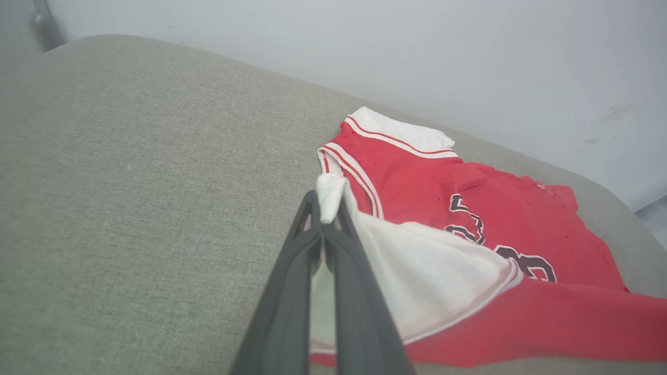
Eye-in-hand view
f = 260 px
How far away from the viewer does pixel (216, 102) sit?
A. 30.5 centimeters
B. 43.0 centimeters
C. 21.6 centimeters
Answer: A. 30.5 centimeters
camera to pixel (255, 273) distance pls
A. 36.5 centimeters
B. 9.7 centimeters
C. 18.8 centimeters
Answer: C. 18.8 centimeters
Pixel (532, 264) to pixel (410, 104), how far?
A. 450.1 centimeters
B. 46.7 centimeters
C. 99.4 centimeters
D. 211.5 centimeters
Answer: B. 46.7 centimeters
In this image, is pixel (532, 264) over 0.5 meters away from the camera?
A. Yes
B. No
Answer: B. No
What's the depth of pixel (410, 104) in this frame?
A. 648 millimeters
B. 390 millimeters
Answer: A. 648 millimeters
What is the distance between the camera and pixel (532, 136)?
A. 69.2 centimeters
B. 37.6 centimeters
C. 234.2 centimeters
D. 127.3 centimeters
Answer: A. 69.2 centimeters
